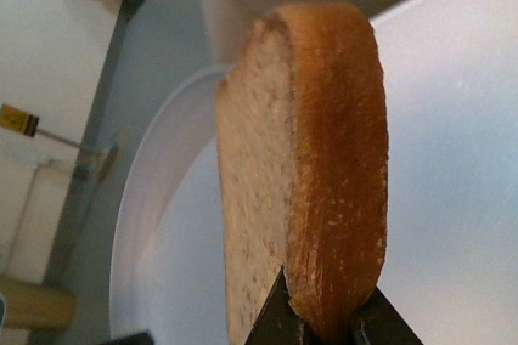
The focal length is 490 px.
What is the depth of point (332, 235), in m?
0.078
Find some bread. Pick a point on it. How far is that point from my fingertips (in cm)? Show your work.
Where the fingertips would meet: pixel (318, 268), depth ≈ 10.0 cm
Bread: pixel (300, 102), depth ≈ 8.2 cm
Forward = object depth - fingertip depth = 8.2 - 10.0 = -1.8 cm
Right of the fingertips ≈ -0.4 cm
Down from the fingertips ≈ -3.2 cm
Straight-line distance = √(forward² + right² + down²) = √((-1.8)² + (-0.4)² + (-3.2)²) = 3.7 cm
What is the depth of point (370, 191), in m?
0.080
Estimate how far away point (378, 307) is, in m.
0.080
